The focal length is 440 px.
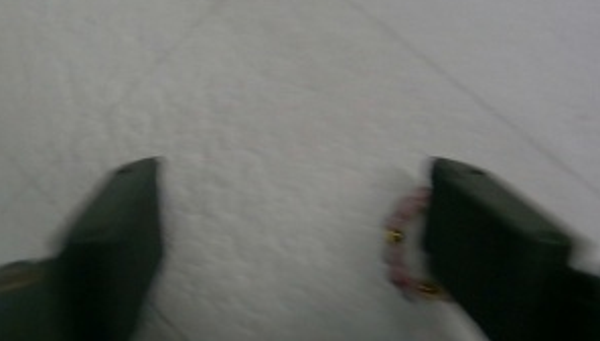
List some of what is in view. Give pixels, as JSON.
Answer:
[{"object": "small pink beaded ring", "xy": [398, 240]}]

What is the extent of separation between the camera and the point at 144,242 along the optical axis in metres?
0.075

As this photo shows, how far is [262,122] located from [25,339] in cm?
7.4

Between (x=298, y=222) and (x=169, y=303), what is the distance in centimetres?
3.6

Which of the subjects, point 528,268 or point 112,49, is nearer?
point 528,268

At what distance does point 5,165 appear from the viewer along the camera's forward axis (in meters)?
0.103

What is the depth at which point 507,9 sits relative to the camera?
12.6 centimetres

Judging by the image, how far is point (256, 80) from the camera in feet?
0.375

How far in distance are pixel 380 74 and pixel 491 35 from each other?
0.033 meters

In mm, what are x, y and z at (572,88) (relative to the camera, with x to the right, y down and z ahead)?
(71, -22, 123)

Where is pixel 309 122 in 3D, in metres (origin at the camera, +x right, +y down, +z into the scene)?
(0.002, -0.012, 0.113)

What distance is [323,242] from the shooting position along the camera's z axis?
0.107 m

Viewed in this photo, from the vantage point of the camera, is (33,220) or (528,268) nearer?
(528,268)

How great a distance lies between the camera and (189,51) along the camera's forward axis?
11.4 cm

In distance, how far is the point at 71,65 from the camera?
0.362ft

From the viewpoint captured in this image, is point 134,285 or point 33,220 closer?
point 134,285

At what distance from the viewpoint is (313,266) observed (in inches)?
4.15

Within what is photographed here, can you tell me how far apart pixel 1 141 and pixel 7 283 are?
2.50 inches
